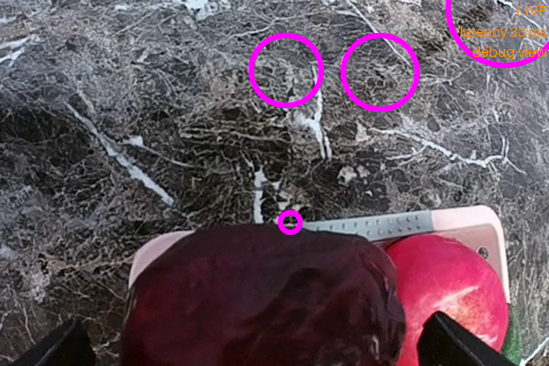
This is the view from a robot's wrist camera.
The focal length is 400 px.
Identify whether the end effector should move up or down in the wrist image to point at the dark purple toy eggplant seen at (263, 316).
Up

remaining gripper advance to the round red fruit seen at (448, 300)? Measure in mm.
32 millimetres

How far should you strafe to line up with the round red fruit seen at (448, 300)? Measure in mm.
76 millimetres to the right

